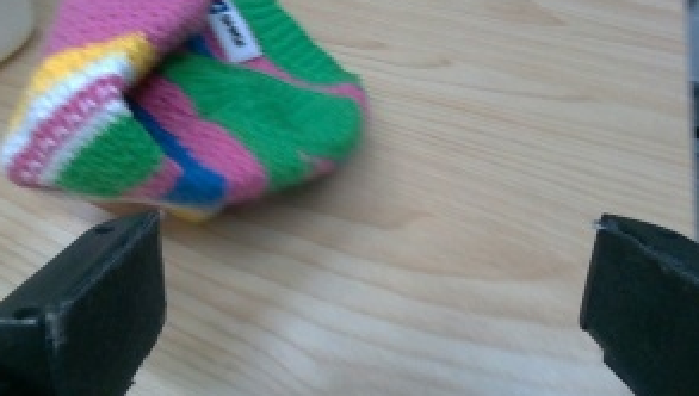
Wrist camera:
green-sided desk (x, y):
No green-sided desk visible
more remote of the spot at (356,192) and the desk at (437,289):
The spot at (356,192)
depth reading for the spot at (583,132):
22.7 cm
